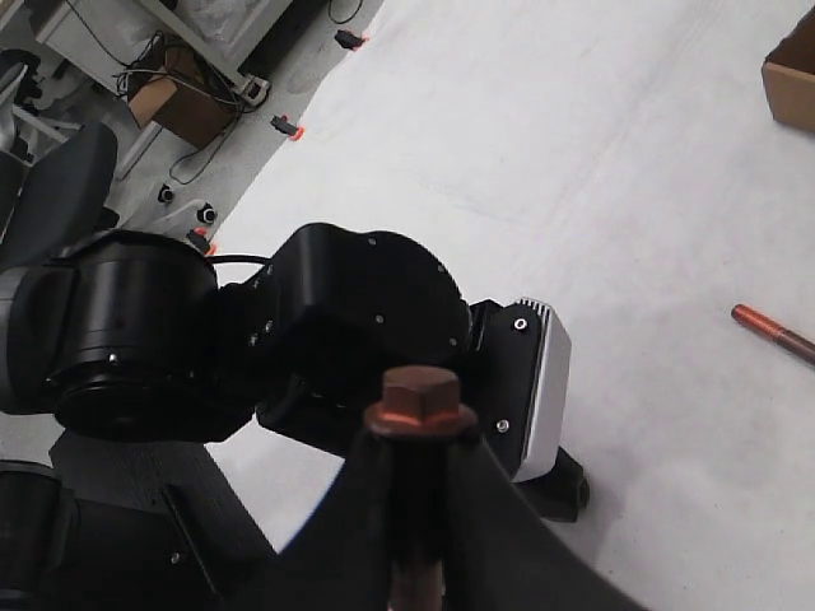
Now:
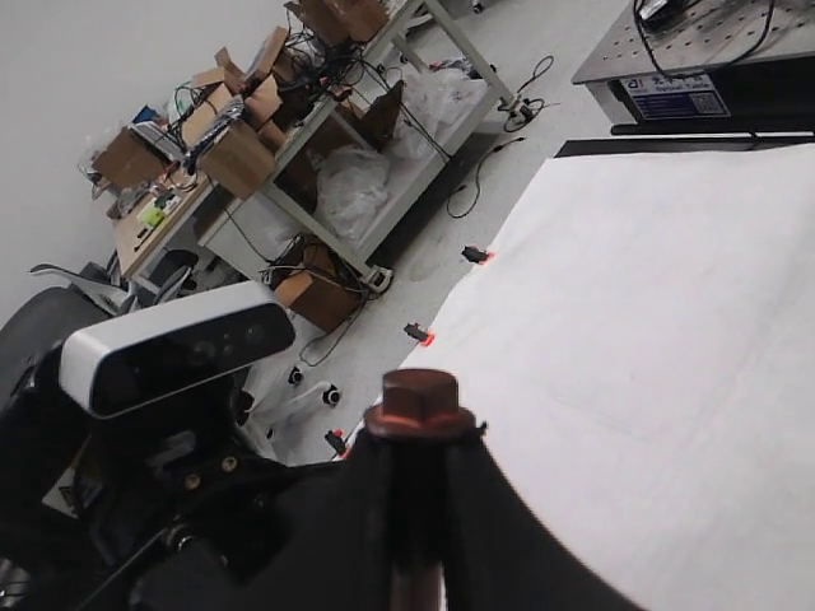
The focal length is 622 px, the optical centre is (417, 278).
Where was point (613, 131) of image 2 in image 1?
out of view
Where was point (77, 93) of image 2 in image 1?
out of view
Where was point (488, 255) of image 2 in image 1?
[364, 40]
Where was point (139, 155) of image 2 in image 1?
out of view
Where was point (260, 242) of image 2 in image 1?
[111, 41]
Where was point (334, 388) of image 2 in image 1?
[209, 207]
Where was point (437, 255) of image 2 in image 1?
[318, 64]
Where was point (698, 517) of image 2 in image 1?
[552, 286]
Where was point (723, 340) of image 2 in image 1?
[594, 120]
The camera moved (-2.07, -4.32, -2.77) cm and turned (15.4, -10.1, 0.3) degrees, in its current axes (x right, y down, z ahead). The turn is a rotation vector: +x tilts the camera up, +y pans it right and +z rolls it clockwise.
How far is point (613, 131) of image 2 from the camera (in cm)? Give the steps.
Match in image 1: out of view, so can't triangulate
Depth by eye ≈ 79.9 cm
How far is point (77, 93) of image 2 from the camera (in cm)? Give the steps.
Match in image 1: out of view, so can't triangulate
Depth by eye ≈ 329.1 cm
